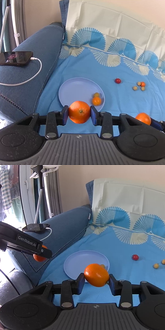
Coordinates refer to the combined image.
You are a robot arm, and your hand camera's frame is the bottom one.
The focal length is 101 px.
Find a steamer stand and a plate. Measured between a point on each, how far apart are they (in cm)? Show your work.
Steamer stand: at (46, 193), depth ≈ 67.4 cm
Plate: at (84, 261), depth ≈ 44.2 cm
Gap in the image plane ≈ 66.6 cm
Depth gap = 67.4 - 44.2 = 23.2 cm
Straight-line distance = √(gap in the image plane² + depth gap²) = √(66.6² + 23.2²) = 70.5 cm
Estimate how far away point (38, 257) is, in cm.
17.8
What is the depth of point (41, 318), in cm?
4.0
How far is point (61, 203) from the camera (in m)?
0.989
